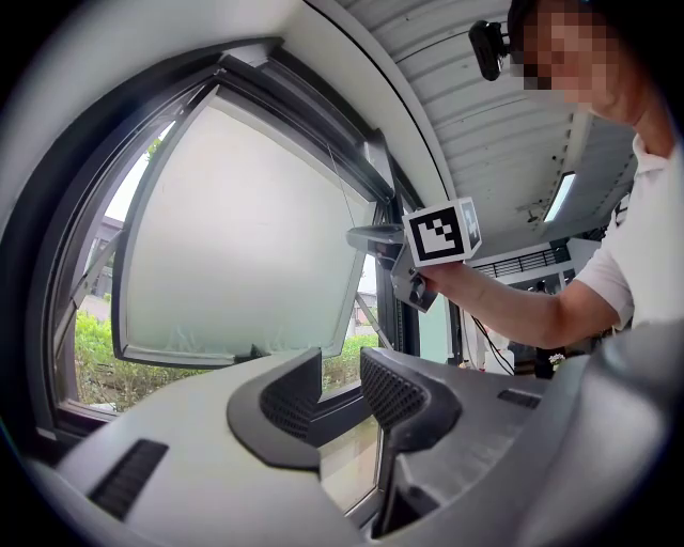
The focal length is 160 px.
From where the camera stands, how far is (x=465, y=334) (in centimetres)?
216.7

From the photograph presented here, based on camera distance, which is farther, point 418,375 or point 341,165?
point 341,165

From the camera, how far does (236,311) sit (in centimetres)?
43.1

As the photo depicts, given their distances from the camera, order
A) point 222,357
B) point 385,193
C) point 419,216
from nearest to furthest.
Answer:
point 419,216, point 222,357, point 385,193

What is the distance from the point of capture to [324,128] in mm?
425

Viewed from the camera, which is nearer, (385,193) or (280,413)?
(280,413)

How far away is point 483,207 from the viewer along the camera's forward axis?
6.459ft

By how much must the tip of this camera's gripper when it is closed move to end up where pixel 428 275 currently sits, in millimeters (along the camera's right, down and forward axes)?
(114, -49, 97)

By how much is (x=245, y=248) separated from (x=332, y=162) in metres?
0.448

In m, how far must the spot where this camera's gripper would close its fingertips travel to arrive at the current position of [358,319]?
0.633

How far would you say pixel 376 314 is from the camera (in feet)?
2.201

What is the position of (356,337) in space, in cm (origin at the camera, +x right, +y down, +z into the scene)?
(7.6, 29.8, 70.7)

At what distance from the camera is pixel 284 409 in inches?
2.65

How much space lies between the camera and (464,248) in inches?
5.67

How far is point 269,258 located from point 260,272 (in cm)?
5.7

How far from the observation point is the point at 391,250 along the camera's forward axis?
0.222m

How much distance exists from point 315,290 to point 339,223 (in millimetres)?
298

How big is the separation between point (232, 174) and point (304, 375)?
20.85 inches

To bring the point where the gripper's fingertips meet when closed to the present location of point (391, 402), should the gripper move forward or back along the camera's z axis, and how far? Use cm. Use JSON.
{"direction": "back", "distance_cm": 3.5}

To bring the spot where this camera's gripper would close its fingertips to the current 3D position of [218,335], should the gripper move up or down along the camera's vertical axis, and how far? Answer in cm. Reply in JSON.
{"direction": "down", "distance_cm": 13.6}

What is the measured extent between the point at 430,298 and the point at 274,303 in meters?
0.464

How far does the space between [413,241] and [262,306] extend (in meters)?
0.480

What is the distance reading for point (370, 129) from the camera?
991 mm

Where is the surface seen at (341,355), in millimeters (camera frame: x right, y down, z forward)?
(7, 386, 698)

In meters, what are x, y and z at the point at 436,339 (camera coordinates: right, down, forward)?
(0.894, 0.623, 1.301)

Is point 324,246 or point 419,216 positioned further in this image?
point 324,246

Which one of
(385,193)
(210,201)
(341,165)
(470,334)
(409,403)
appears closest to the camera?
(409,403)
